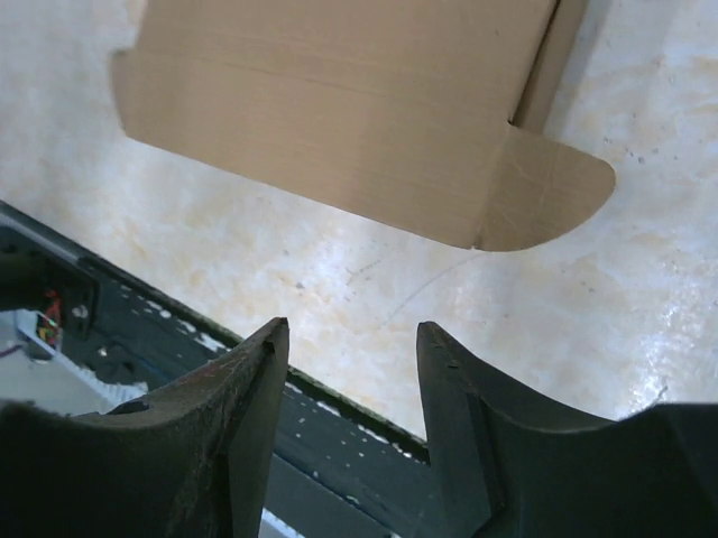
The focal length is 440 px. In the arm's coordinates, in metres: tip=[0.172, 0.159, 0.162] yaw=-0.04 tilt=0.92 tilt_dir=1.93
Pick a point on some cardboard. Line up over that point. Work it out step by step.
Cardboard: at (373, 107)
Spot straight below the gripper: (458, 293)
Offset right in the image ≈ -0.023 m
Offset up in the image ≈ 0.098 m
Image right, in the arm's axes = (cos(yaw), sin(yaw)) = (cos(-0.04), sin(-0.04)) = (0.999, -0.040)
Image up, in the arm's axes = (-sin(yaw), cos(yaw)) = (0.040, 0.999)
Move = offset right * image right + offset up * image up = -0.023 * (0.999, -0.040) + 0.098 * (0.040, 0.999) = (-0.019, 0.099) m
Target = tip + move = (0.172, 0.159) + (-0.019, 0.099) = (0.153, 0.258) m
Length of the move = sqrt((-0.019)^2 + 0.099^2) = 0.101 m
Lined up already (within 0.02 m)? 0.101 >= 0.02, so no
